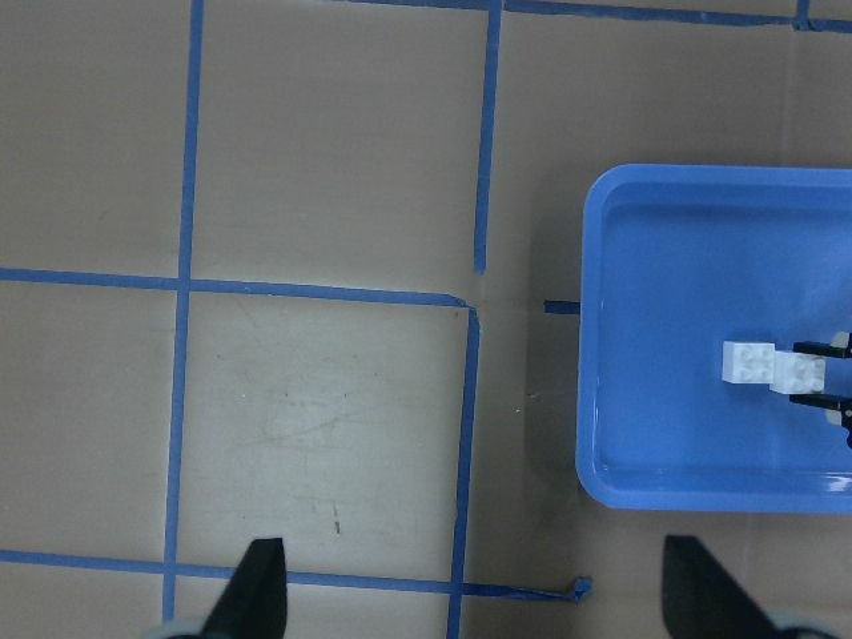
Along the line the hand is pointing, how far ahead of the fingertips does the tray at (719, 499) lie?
The gripper's remaining advance to be level with the tray at (719, 499) is 314 millimeters.
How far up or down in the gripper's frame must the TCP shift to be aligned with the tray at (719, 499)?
In gripper coordinates, the vertical correction needed to align with the tray at (719, 499) is 118 millimeters down.
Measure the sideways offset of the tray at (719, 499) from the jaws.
The sideways correction needed to align the end effector with the tray at (719, 499) is 213 millimeters right.
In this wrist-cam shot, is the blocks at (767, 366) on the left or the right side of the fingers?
To center on the blocks at (767, 366), the arm must translate right.
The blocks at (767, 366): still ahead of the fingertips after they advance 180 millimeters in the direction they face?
Yes
